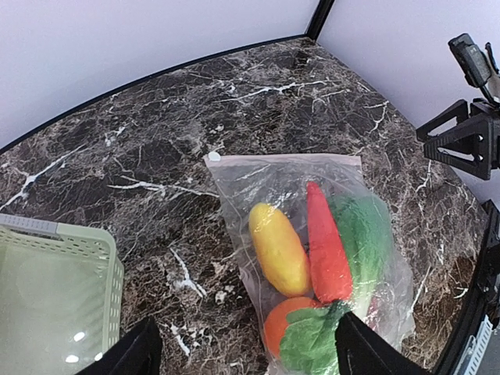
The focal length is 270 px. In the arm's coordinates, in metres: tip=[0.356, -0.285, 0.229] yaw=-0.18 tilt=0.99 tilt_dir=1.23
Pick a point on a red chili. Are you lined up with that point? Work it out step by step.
Red chili: pixel (330, 273)
Spot straight below the gripper: (204, 334)
Gap right in the image: about 0.122 m
Gap up in the image: about 0.060 m
Image right, in the arm's axes = (cos(yaw), sin(yaw)) = (cos(-0.18), sin(-0.18)) = (0.984, -0.179)
Image up, in the arm's axes = (-sin(yaw), cos(yaw)) = (0.179, 0.984)
Move = gap right * image right + gap up * image up = 0.122 * (0.984, -0.179) + 0.060 * (0.179, 0.984) = (0.131, 0.037) m
Target = tip + move = (0.356, -0.285) + (0.131, 0.037) = (0.487, -0.248) m
Distance to move = sqrt(0.131^2 + 0.037^2) = 0.136 m
Lined up (within 0.02 m)? 0.136 >= 0.02, so no
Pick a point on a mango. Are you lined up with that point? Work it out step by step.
Mango: pixel (282, 257)
Spot straight below the gripper: (204, 334)
Gap right in the image: about 0.076 m
Gap up in the image: about 0.082 m
Image right, in the arm's axes = (cos(yaw), sin(yaw)) = (cos(-0.18), sin(-0.18)) = (0.984, -0.179)
Image up, in the arm's axes = (-sin(yaw), cos(yaw)) = (0.179, 0.984)
Move = gap right * image right + gap up * image up = 0.076 * (0.984, -0.179) + 0.082 * (0.179, 0.984) = (0.089, 0.067) m
Target = tip + move = (0.356, -0.285) + (0.089, 0.067) = (0.445, -0.218) m
Distance to move = sqrt(0.089^2 + 0.067^2) = 0.111 m
Lined up (within 0.02 m)? 0.111 >= 0.02, so no
